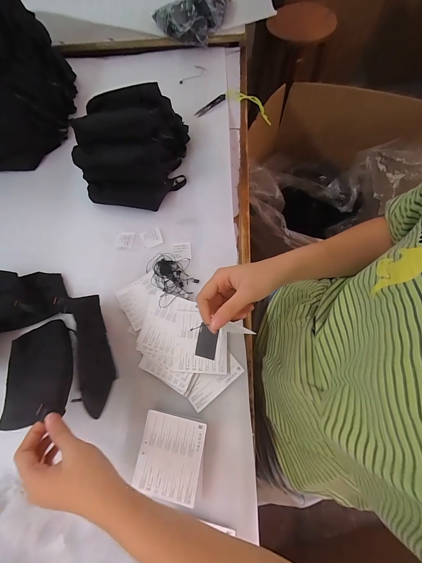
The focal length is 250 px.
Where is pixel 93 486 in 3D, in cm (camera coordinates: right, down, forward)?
(-11.7, 20.0, 25.5)

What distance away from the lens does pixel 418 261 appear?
239mm

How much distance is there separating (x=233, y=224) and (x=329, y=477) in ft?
1.42

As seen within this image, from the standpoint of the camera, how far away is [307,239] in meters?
0.69

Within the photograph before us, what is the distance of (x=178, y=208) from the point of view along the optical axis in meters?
0.53

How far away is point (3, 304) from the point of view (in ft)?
1.36

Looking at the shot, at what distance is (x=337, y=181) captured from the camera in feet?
3.61

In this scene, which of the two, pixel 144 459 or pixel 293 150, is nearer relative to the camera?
pixel 144 459

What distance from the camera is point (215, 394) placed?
424mm

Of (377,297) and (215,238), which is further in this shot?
(215,238)

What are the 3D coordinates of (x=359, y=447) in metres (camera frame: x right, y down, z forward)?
(0.137, 0.153, 0.258)

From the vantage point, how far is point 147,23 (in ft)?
2.32

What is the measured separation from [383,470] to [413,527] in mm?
48

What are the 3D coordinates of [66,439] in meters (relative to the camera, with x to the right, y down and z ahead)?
(-0.160, 0.172, 0.277)

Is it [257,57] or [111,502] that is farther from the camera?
[257,57]

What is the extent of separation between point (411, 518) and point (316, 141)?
49.28 inches

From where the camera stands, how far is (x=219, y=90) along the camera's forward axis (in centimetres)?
71.6

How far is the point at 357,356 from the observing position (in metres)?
0.29

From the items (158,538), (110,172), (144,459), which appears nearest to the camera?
(158,538)

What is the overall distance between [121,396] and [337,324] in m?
0.35

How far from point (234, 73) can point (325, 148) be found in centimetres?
66.9

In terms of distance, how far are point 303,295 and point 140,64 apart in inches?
29.83

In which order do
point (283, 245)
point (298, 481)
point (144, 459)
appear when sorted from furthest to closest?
point (283, 245) > point (298, 481) > point (144, 459)
